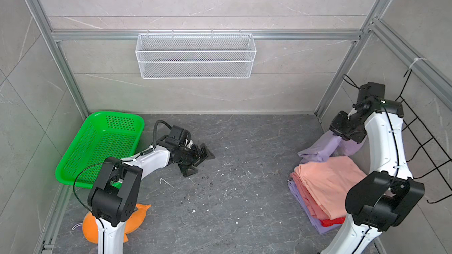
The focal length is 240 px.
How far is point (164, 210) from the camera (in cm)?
91.4
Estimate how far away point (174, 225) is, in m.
0.878
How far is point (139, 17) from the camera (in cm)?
88.7
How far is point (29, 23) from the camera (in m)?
0.846
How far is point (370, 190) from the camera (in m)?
0.500
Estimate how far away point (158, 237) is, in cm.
85.3
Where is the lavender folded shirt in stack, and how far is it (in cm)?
(321, 230), 85.8 cm
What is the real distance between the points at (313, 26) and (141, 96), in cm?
78.5
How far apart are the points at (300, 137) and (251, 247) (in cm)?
57.0
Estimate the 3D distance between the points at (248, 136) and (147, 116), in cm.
51.7
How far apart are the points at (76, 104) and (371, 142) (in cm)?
115.5
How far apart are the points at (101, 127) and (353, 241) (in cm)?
102.9
